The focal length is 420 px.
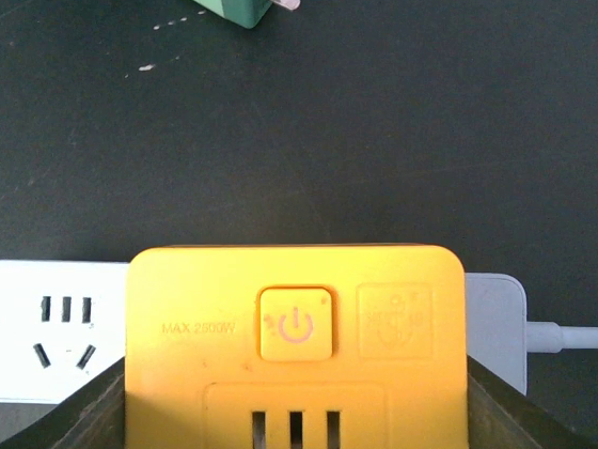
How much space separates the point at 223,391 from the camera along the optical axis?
0.07 m

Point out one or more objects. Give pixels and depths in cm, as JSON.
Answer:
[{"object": "yellow socket block", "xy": [298, 329], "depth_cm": 6.9}, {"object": "white power strip", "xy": [43, 334], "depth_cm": 12.4}]

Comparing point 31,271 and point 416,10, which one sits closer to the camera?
point 31,271

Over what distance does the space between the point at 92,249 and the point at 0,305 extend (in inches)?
1.61

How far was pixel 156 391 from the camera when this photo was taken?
69 millimetres

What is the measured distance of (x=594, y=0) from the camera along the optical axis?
0.20 meters

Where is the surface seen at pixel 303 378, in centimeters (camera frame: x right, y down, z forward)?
(0.1, 2.6, 7.0)

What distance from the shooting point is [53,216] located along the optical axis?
162 millimetres

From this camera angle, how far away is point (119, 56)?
179 mm

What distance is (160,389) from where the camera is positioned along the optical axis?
0.228 feet

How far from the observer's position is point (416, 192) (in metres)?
0.17

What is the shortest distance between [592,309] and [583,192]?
4.8 centimetres

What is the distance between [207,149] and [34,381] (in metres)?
0.10

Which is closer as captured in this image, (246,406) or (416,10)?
(246,406)

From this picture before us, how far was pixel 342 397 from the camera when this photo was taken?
0.07 m

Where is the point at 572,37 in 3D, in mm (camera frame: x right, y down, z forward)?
(124, -85, 192)

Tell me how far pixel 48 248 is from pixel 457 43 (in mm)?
195
